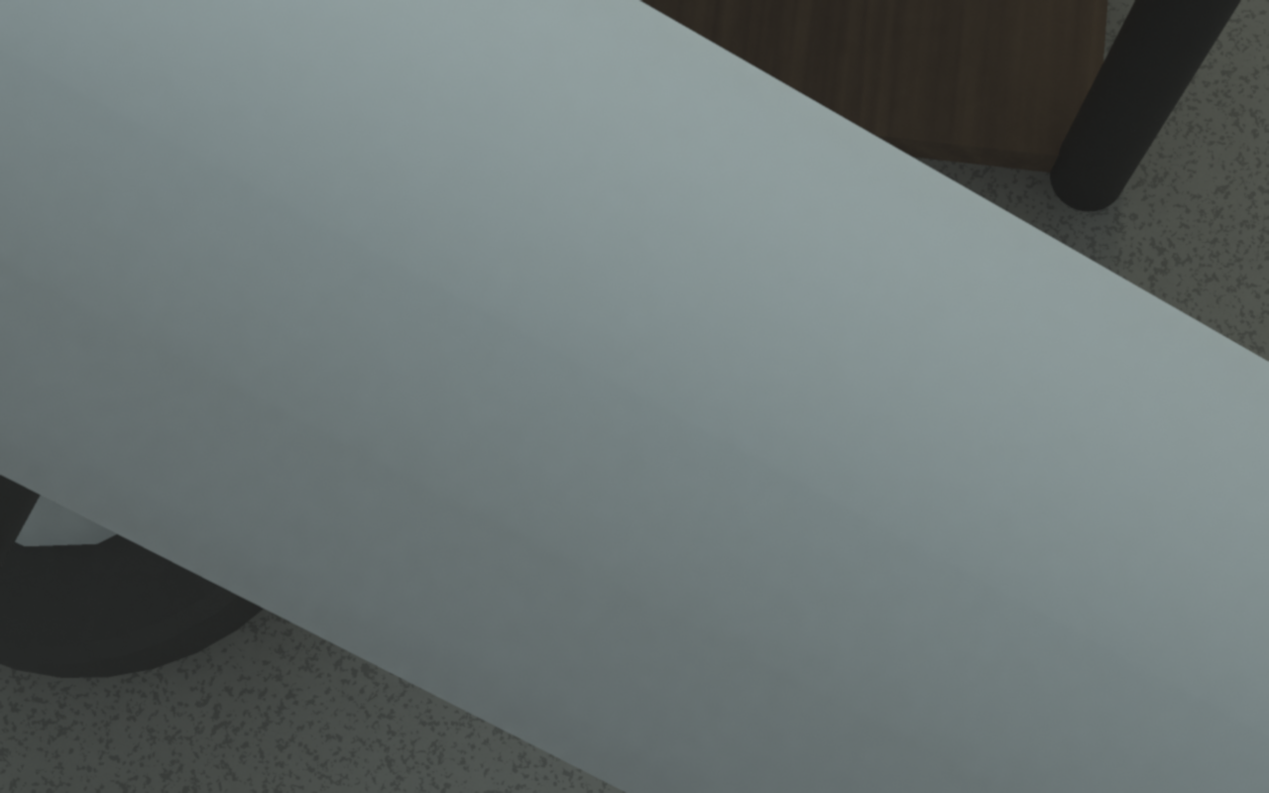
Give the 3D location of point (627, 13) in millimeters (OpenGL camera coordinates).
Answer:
(-1, 41, -214)

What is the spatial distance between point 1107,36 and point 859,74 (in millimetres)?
75

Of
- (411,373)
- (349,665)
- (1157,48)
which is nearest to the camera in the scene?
(411,373)

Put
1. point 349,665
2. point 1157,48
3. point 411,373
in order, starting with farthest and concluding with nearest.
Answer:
point 349,665
point 1157,48
point 411,373

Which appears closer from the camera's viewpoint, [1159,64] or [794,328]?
[794,328]

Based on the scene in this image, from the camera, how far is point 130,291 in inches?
7.36

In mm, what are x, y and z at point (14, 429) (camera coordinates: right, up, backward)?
(-62, -3, -200)

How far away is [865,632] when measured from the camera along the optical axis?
0.197 meters

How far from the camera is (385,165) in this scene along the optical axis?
188mm

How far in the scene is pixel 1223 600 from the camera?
202 mm

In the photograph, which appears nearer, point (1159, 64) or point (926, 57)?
point (1159, 64)

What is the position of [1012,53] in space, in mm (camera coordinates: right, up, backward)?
(104, 94, -548)

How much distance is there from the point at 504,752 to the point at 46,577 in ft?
0.402

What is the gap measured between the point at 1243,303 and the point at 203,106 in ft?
1.349

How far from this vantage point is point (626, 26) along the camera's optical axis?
0.687 ft

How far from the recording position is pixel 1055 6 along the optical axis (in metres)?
0.551

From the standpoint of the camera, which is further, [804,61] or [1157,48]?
[804,61]

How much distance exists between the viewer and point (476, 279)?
0.189 m

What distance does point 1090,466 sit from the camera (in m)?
0.201

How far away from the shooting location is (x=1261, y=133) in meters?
0.554

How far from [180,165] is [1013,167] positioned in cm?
39.7

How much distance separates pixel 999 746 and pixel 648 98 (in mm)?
74
